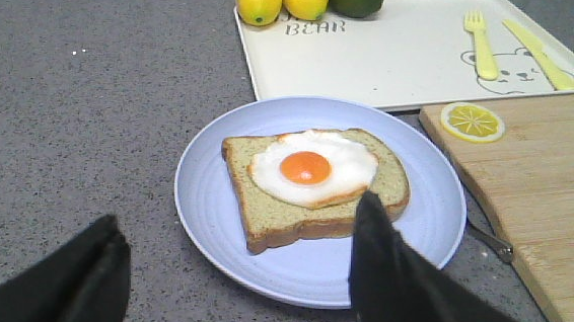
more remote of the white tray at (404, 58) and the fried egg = white tray
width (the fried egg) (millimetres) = 101
